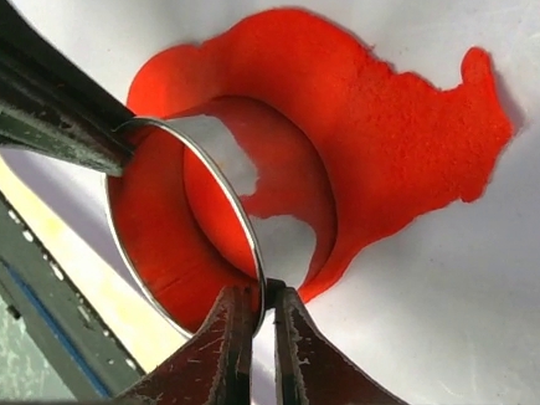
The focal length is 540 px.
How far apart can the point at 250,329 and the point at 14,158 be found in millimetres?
235

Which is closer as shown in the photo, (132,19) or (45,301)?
(132,19)

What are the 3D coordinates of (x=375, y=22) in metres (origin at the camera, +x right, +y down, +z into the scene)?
(0.024, -0.041, 0.123)

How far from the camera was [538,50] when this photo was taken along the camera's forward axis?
0.10 metres

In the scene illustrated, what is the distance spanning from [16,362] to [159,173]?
1.280 ft

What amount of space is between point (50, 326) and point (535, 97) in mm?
352

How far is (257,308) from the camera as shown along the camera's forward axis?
0.13m

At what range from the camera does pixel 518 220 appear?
0.388ft

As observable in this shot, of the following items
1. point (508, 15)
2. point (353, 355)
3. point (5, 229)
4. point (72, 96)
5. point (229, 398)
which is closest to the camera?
point (229, 398)

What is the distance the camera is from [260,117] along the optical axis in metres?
0.15

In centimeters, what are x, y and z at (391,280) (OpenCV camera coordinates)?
(3.4, 2.2, 15.0)

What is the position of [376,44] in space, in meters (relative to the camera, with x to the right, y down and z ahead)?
(0.025, -0.037, 0.125)

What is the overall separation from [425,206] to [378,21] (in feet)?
0.15

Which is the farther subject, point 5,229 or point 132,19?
point 5,229

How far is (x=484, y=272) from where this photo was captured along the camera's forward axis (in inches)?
5.06

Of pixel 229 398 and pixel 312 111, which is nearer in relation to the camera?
pixel 229 398

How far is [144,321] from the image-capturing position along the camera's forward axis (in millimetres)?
278

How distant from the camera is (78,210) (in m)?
0.27

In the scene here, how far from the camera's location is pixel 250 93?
156 millimetres

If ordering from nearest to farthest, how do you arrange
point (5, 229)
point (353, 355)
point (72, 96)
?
point (72, 96)
point (353, 355)
point (5, 229)

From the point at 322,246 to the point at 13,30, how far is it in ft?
0.30

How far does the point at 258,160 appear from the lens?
13.8cm
